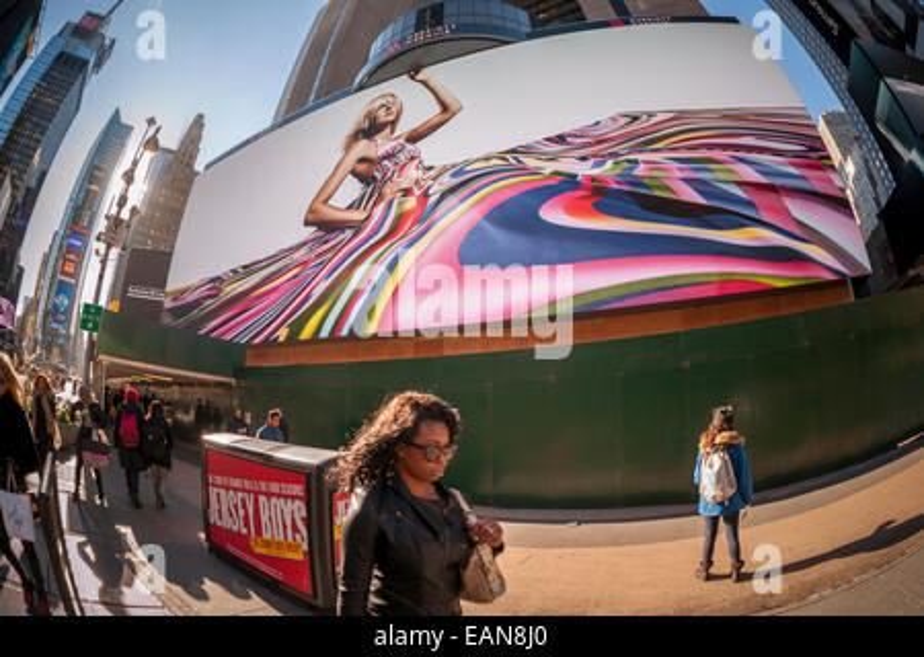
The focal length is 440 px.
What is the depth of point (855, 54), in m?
4.40
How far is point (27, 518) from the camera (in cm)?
354.4
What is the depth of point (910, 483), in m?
3.73
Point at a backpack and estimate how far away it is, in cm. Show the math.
Position in the image: (717, 477)
Endpoints: (715, 448), (717, 504)
Size in pixels = sqrt((717 - 715)^2 + (504 - 448)^2) = 56 px
Actual size: about 45.0 cm
Depth = focal length * actual size / size in pixels = 440 * 45.0 / 56 = 353.6 cm
